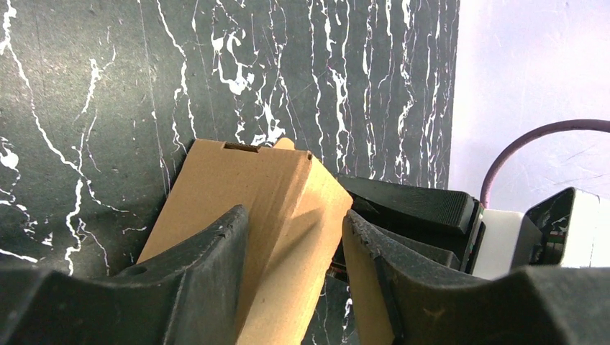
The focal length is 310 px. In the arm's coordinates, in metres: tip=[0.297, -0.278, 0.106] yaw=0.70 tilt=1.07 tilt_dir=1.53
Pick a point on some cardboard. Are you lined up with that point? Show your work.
Cardboard: at (274, 180)
Going straight down, the gripper lands at: (294, 212)
Gap right in the image ≈ -0.006 m
Gap up in the image ≈ 0.016 m
Image right, in the arm's axes = (cos(yaw), sin(yaw)) = (cos(0.70), sin(0.70)) = (0.765, 0.644)
Image up, in the arm's axes = (-sin(yaw), cos(yaw)) = (-0.644, 0.765)
Move = gap right × image right + gap up × image up = -0.006 × (0.765, 0.644) + 0.016 × (-0.644, 0.765) = (-0.015, 0.008) m
New position = tip + move = (0.297, -0.278) + (-0.015, 0.008) = (0.282, -0.270) m
Length of the move = √((-0.015)² + 0.008²) = 0.017 m
Lined up (within 0.02 m)? 0.017 < 0.02, so yes
